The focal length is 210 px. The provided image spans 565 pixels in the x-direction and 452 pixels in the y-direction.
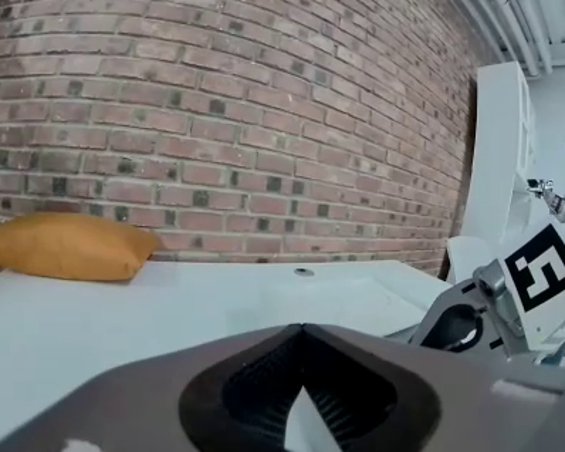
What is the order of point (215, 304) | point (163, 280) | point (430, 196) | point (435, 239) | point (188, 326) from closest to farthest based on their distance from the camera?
point (188, 326), point (215, 304), point (163, 280), point (430, 196), point (435, 239)

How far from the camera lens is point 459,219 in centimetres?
111.7

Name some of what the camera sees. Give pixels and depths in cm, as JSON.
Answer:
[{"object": "brick wall", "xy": [209, 73], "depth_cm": 46.4}]

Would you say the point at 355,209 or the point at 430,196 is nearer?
the point at 355,209

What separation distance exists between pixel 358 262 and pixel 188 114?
724mm

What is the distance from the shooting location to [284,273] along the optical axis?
57.6 cm

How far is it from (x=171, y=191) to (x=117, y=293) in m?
0.266

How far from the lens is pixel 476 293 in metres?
0.161

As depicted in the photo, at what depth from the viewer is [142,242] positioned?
42.2cm

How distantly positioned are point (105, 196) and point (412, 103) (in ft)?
3.685

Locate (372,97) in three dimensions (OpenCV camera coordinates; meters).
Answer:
(0.318, -0.468, 0.661)

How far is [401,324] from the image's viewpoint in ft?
0.882

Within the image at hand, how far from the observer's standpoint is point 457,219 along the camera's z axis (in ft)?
3.638

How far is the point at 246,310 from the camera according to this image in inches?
15.25

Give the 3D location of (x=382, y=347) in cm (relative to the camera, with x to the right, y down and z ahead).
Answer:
(4.0, 5.0, 7.5)

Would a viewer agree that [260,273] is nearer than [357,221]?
Yes

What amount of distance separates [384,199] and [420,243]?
41.3 centimetres

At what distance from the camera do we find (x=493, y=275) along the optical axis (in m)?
0.136
